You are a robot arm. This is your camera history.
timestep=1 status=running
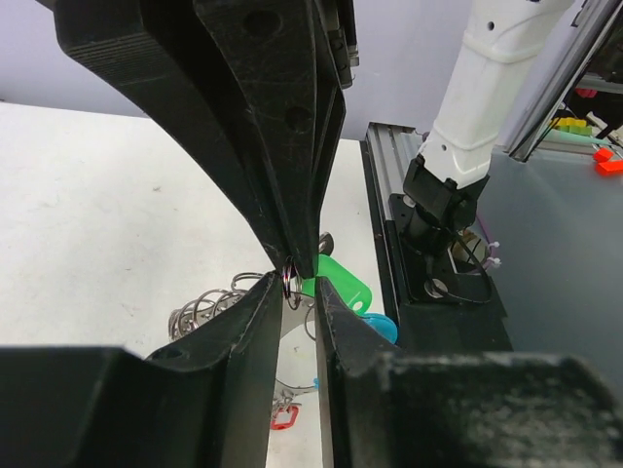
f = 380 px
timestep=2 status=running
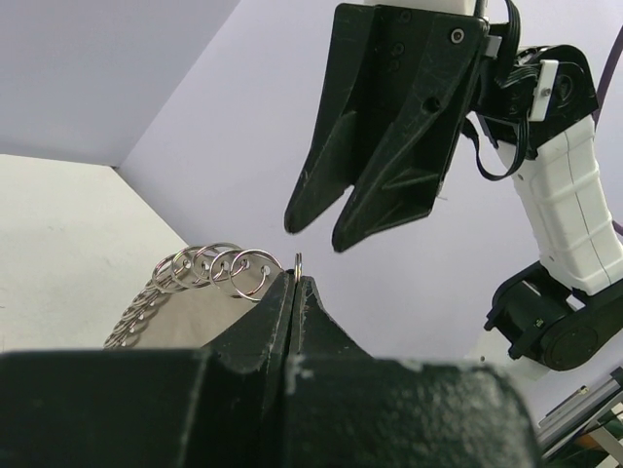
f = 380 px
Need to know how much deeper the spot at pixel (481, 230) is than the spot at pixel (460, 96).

21.2 in.

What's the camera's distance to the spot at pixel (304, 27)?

30.1 in.

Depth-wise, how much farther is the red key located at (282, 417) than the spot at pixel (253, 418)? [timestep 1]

11.3 in.

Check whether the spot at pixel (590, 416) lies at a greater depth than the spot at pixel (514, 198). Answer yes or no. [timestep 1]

No.

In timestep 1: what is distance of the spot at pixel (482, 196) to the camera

25.5 in.

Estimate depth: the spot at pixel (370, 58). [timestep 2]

7.8 in.

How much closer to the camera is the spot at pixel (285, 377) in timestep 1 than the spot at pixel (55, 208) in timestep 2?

7.7 in.

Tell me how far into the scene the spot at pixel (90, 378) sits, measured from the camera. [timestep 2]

1.3 in.

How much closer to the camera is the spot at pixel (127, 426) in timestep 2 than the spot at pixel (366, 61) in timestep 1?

24.6 in.

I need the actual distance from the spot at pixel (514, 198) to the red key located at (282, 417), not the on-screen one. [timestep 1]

21.0 in.

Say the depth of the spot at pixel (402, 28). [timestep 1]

24.2 in.

